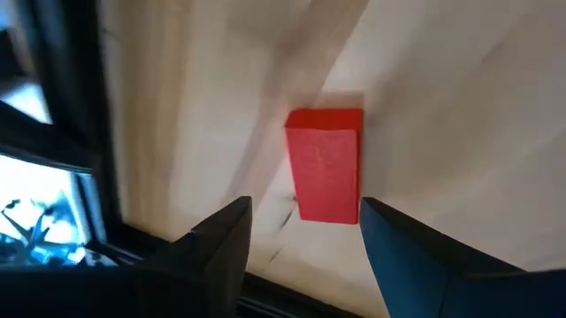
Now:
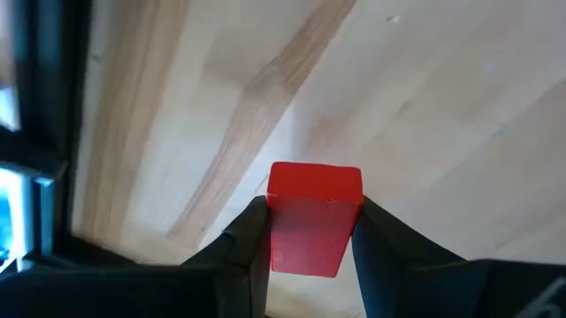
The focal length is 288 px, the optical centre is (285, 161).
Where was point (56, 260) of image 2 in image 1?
[111, 248]
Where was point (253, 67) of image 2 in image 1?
[283, 20]
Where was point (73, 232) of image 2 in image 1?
[124, 221]
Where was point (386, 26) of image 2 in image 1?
out of view
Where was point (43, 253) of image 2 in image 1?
[100, 241]
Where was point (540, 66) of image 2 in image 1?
out of view
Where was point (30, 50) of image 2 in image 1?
[39, 35]
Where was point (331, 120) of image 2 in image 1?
[385, 77]
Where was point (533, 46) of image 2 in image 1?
out of view
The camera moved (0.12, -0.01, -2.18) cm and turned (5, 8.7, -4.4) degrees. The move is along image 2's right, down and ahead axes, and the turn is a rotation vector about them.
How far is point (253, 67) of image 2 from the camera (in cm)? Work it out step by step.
In image 1: (283, 20)
Lens distortion: small
Without the rotation = (283, 20) rotated by (-5, -8.7, 4.4) degrees = (249, 47)
Disparity in y = 47 - 67 = -20 px
Pixels from centre = 47 - 161 = -114 px
Depth = (focal length × move down - pixels from centre × move ahead) / disparity = (288 × (-0.01) - (-114) × (-2.18)) / (-20) = (-2.88 - 248.52) / (-20) = -251.4 / (-20) = 12.6 cm
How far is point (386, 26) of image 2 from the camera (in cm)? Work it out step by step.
In image 1: out of view, so can't triangulate
Depth by eye ≈ 11.1 cm
